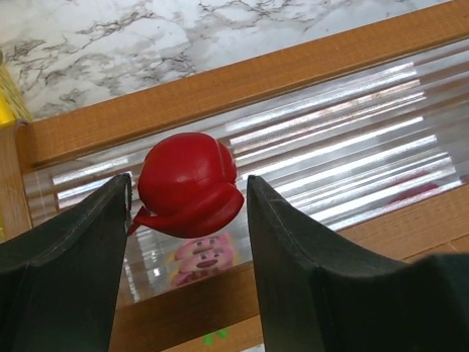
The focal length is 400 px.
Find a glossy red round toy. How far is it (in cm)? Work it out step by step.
Location: (189, 195)
Edge pixels: (184, 238), (195, 133)
Size in pixels = sqrt((195 - 184)^2 + (238 - 133)^2) = 106 px
Physical size: about 3.4 cm
Distance from the camera = focal length * physical size / size in pixels = 400 * 3.4 / 106 = 12.8 cm
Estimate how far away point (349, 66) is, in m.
0.185
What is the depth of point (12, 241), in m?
0.087
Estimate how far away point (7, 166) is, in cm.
15.1
